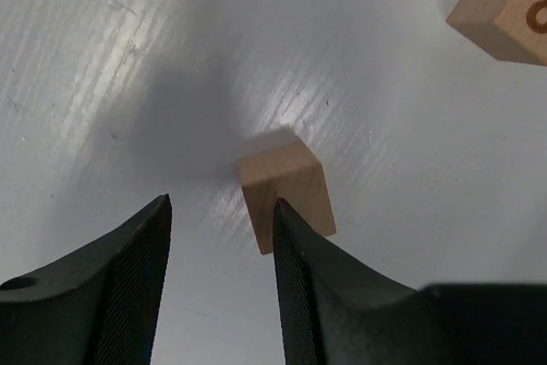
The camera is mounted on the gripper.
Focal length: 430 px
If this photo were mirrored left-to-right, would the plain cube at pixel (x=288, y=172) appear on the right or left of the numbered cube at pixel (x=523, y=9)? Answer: right
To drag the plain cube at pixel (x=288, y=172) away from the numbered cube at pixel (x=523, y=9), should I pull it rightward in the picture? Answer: no
